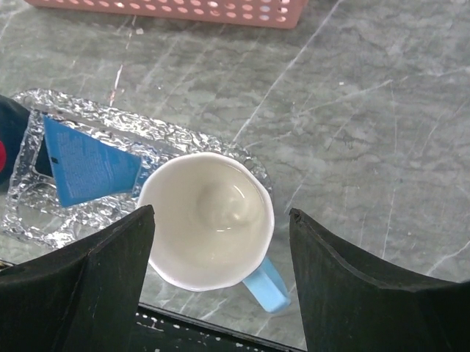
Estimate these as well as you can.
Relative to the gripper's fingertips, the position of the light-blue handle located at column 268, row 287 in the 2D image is lower.
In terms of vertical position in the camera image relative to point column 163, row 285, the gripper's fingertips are further up.
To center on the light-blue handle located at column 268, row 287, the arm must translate right.
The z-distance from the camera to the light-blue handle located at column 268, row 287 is 19.4 centimetres.
